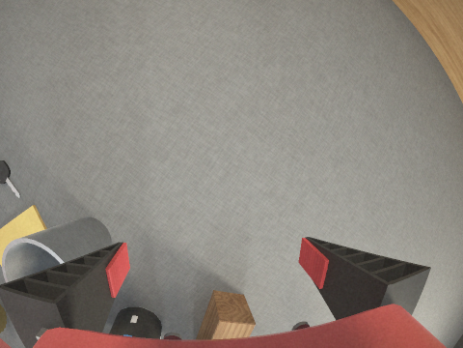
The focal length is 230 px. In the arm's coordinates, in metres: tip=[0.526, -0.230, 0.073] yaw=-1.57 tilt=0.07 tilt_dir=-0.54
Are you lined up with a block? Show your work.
Block: at (227, 317)
Spot straight below the gripper: (205, 216)
Offset right in the picture ~ 0.015 m
Offset up in the picture ~ -0.083 m
Picture right, in the arm's axes = (cos(yaw), sin(yaw)) = (cos(-1.57), sin(-1.57)) = (0.001, -1.000)
Picture up, in the arm's axes = (-sin(yaw), cos(yaw)) = (1.000, 0.001)
Move = offset right * picture right + offset up * picture up = 0.015 * (0.001, -1.000) + (-0.083) * (1.000, 0.001) = (-0.083, -0.015) m
Goal = tip + move = (0.526, -0.230) + (-0.083, -0.015) = (0.443, -0.245) m
Length of the move = sqrt((-0.083)**2 + (-0.015)**2) = 0.084 m
Lined up (within 0.02 m)? 0.084 >= 0.02, so no
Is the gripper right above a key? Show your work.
Key: at (4, 176)
Spot straight below the gripper: (205, 216)
Offset right in the picture ~ -0.227 m
Offset up in the picture ~ 0.043 m
Picture right, in the arm's axes = (cos(yaw), sin(yaw)) = (cos(-1.57), sin(-1.57)) = (0.001, -1.000)
Picture up, in the arm's axes = (-sin(yaw), cos(yaw)) = (1.000, 0.001)
Move = offset right * picture right + offset up * picture up = -0.227 * (0.001, -1.000) + 0.043 * (1.000, 0.001) = (0.043, 0.227) m
Goal = tip + move = (0.526, -0.230) + (0.043, 0.227) = (0.569, -0.003) m
Length of the move = sqrt(0.043**2 + 0.227**2) = 0.231 m
Lined up (within 0.02 m)? 0.231 >= 0.02, so no
